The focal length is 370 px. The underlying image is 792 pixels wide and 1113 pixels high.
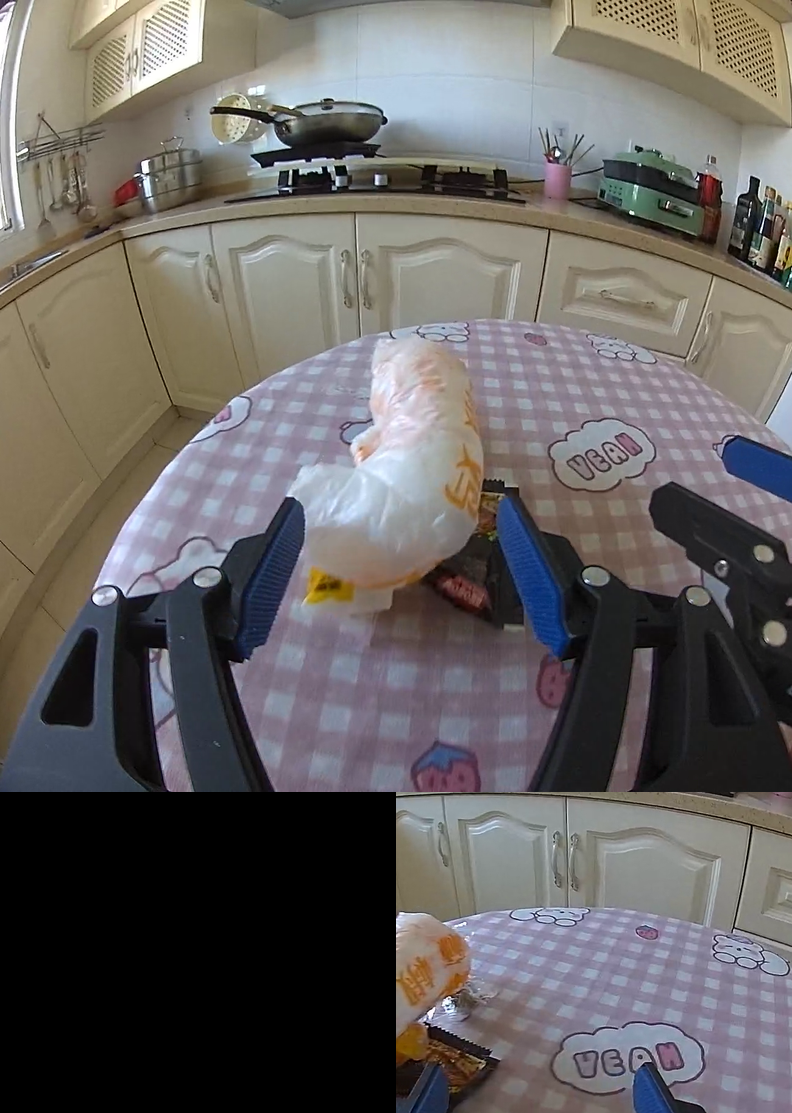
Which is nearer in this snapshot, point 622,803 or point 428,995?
point 428,995

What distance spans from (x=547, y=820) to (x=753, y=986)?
0.685 metres

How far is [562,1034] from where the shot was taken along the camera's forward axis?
0.792 feet

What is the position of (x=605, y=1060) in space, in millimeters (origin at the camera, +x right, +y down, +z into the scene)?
(8, 66, 225)

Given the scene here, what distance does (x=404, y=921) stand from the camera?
197mm

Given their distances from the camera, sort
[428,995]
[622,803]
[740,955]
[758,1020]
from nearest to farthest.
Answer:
[428,995]
[758,1020]
[740,955]
[622,803]

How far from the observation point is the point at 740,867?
2.256 ft

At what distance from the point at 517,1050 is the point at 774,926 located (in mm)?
648

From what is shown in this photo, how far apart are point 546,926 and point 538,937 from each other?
2.1cm

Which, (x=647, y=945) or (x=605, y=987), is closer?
(x=605, y=987)

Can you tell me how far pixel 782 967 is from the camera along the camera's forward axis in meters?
0.316

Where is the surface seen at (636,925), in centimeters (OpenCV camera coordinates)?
(4.2, -2.7, 36.9)

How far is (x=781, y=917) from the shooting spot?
2.259ft

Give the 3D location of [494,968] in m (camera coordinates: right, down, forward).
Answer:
(-0.082, 0.013, 0.301)

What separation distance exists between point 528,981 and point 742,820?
557mm

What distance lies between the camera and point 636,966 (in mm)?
310

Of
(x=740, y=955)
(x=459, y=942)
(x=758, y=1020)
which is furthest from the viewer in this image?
(x=740, y=955)

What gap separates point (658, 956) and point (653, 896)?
510 millimetres

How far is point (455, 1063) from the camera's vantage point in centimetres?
20.8

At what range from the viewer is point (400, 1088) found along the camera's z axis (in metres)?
0.181

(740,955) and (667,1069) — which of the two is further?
(740,955)

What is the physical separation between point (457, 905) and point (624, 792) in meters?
0.671

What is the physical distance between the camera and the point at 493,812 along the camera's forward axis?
891mm
